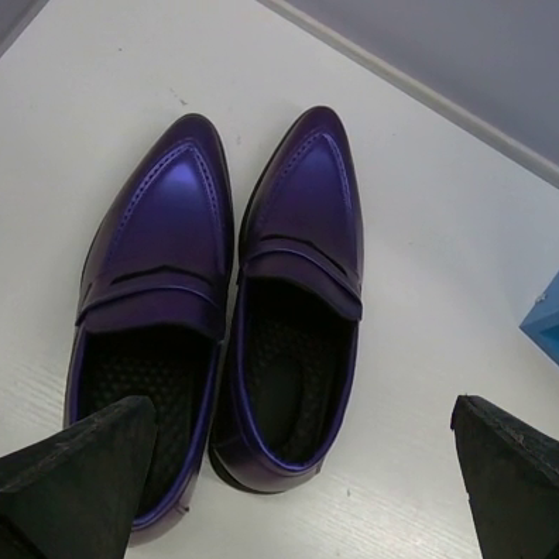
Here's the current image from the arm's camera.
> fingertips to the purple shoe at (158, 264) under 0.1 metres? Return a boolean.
false
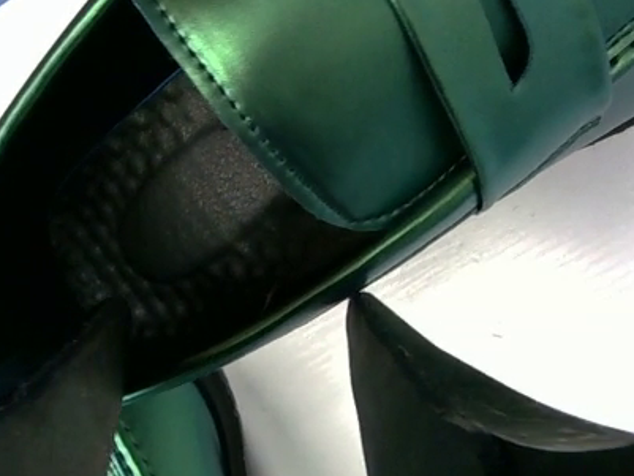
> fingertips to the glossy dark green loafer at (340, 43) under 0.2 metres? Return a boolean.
true
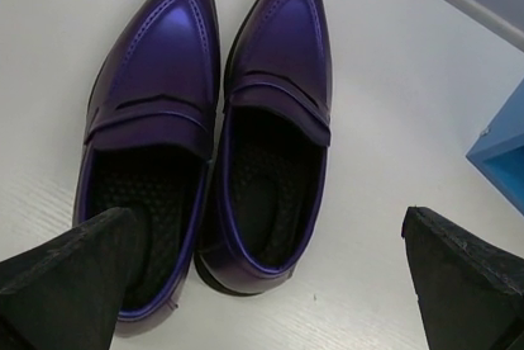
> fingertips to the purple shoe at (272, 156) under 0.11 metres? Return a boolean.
false
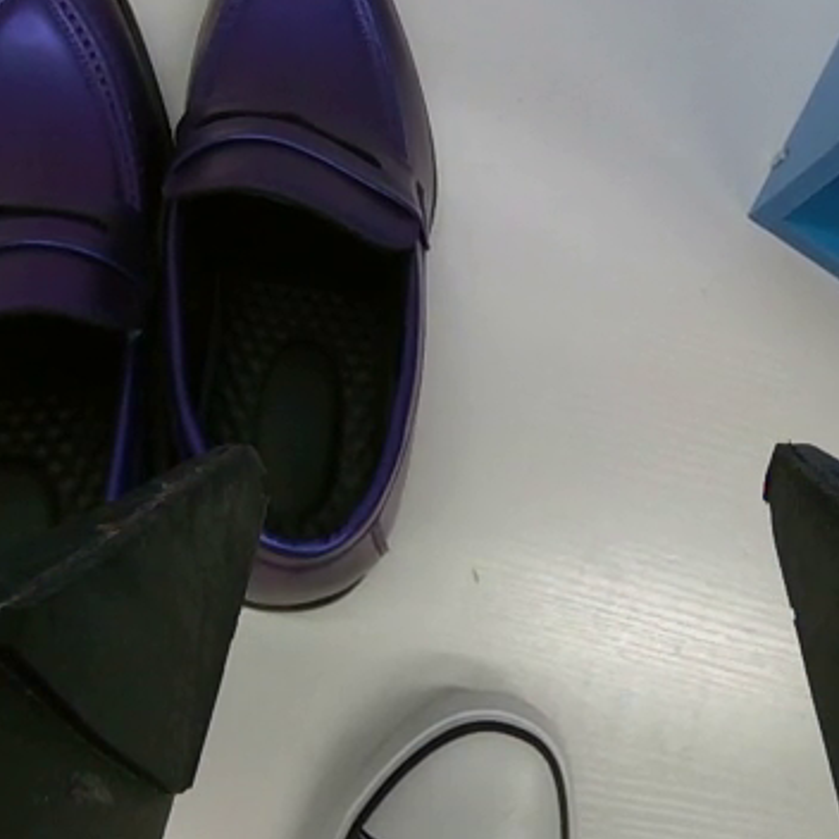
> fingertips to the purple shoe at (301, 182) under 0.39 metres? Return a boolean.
true
